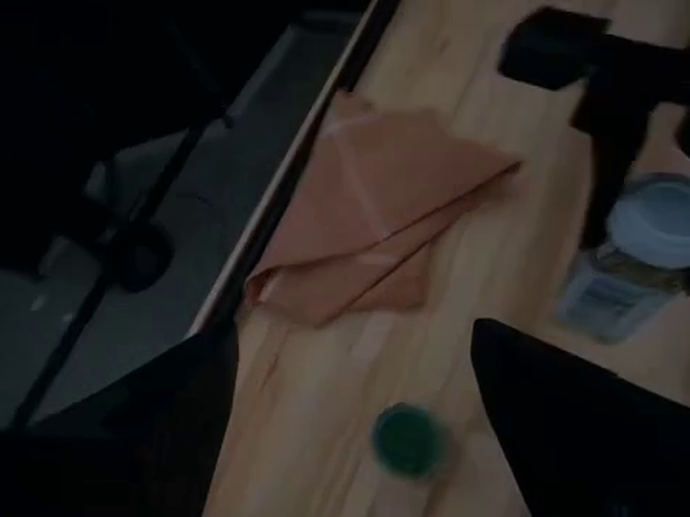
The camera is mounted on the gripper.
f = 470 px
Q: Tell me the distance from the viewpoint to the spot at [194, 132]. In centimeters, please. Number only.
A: 178.5
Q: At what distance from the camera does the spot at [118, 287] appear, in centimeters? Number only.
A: 158.4
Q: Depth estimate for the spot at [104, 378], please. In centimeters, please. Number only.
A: 145.6
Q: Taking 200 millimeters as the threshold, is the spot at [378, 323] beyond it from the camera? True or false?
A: true
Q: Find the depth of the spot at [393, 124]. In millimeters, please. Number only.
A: 514
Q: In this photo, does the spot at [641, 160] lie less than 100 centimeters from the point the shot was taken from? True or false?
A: true
